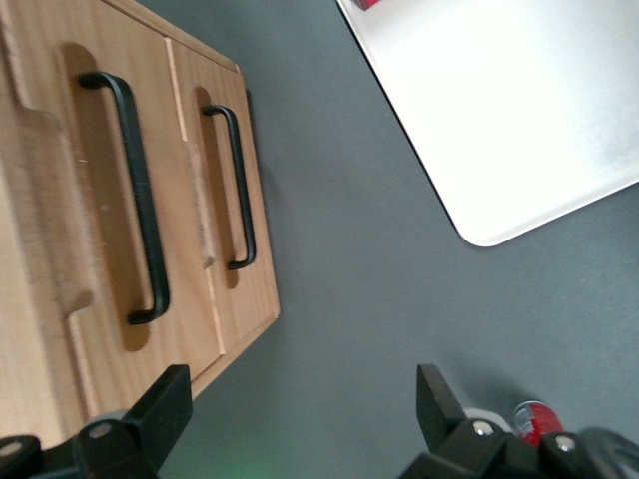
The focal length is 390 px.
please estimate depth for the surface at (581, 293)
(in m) Around 0.445 meters.
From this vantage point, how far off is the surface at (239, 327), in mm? The surface at (239, 327) sits about 419 millimeters away.
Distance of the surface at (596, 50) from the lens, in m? Estimated at 0.400 meters.
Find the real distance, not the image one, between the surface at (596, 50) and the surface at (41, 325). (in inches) Somewhere around 21.3 inches.
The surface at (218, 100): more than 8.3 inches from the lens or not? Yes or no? yes
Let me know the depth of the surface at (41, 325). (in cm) The depth is 21.1 centimeters.
